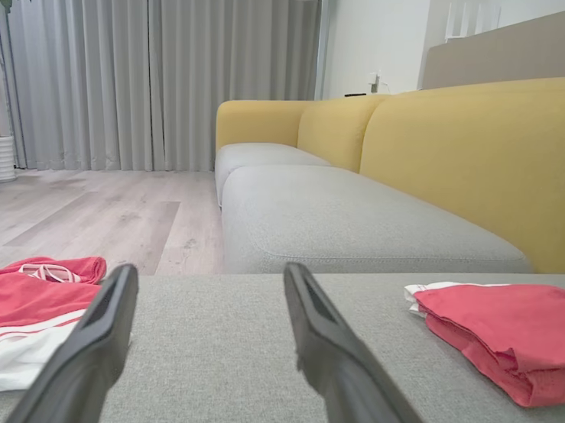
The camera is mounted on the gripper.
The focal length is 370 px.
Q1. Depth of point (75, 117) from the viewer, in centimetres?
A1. Roughly 335.9 centimeters

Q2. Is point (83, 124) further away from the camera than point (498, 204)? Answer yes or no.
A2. Yes

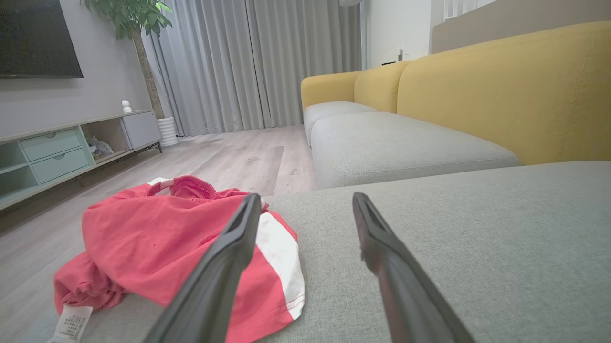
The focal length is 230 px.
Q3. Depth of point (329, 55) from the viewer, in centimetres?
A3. Roughly 336.4 centimeters

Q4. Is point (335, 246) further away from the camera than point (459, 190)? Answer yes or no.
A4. No

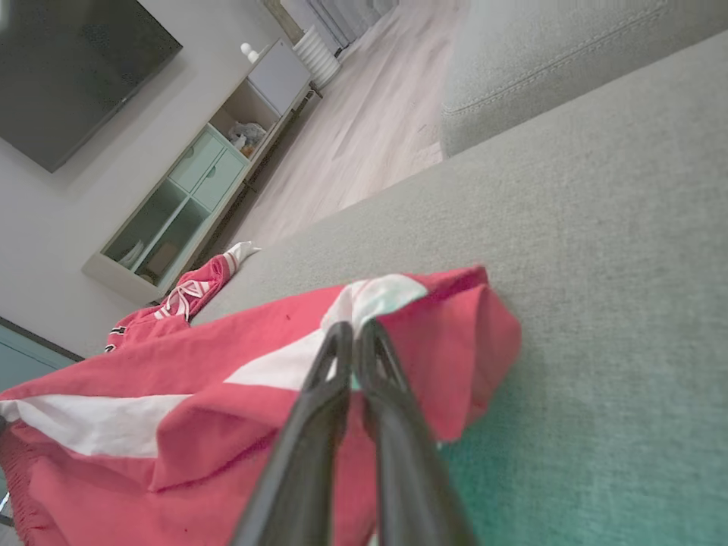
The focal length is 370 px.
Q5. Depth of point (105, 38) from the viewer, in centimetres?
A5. Roughly 211.3 centimeters

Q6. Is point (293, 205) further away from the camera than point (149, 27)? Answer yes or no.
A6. No

